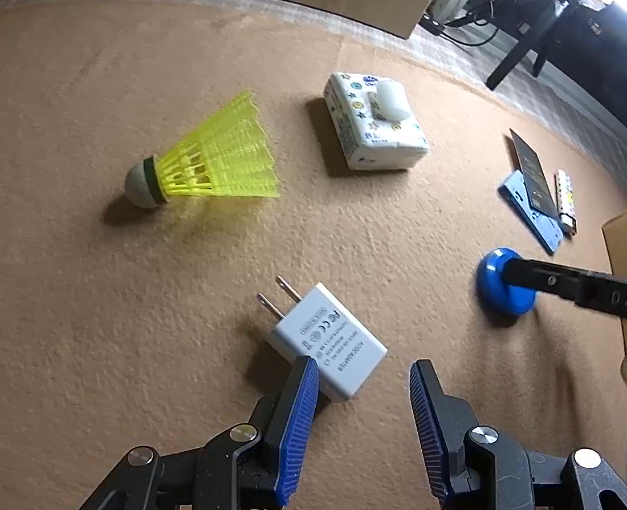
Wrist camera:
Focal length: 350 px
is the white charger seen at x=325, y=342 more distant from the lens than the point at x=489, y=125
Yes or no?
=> No
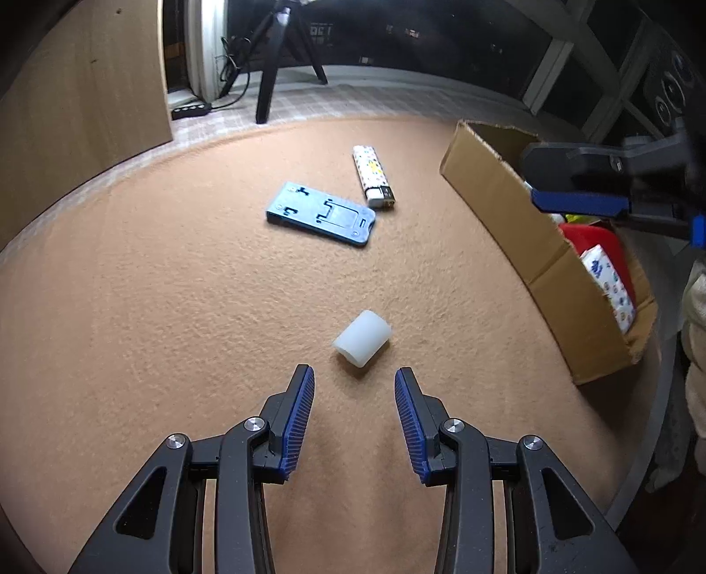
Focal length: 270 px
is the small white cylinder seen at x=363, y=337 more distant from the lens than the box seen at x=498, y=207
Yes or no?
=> No
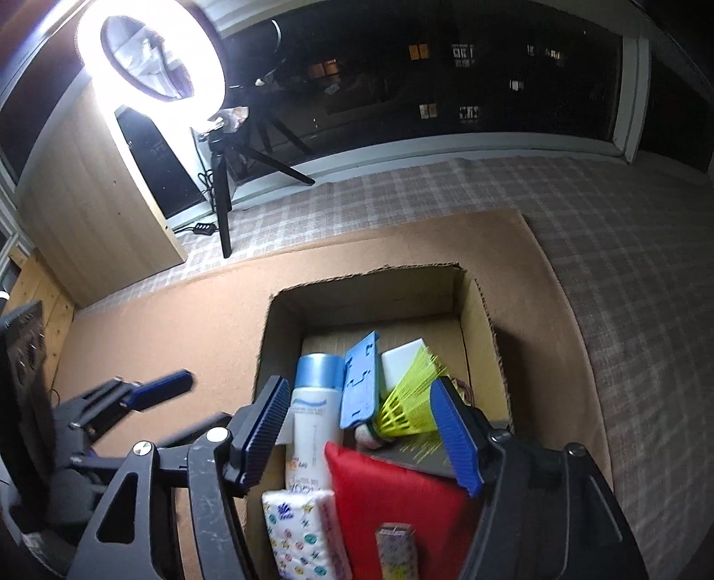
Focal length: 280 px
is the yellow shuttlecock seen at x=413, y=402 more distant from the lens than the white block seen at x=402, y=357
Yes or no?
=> No
